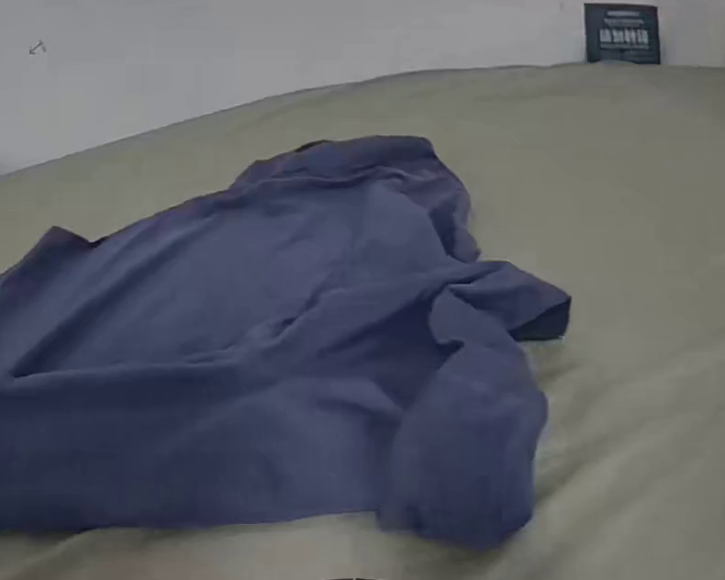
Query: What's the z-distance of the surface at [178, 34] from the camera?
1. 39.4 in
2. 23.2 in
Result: 1. 39.4 in
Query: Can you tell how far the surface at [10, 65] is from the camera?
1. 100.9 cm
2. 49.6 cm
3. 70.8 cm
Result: 1. 100.9 cm
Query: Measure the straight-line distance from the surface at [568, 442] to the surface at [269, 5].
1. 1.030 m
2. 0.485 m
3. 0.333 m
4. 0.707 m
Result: 1. 1.030 m
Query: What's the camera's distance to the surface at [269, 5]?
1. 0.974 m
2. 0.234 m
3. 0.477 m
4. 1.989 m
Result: 1. 0.974 m
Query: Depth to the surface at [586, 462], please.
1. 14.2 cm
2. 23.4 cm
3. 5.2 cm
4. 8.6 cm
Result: 2. 23.4 cm
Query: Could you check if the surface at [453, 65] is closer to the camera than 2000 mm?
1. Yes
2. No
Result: 1. Yes
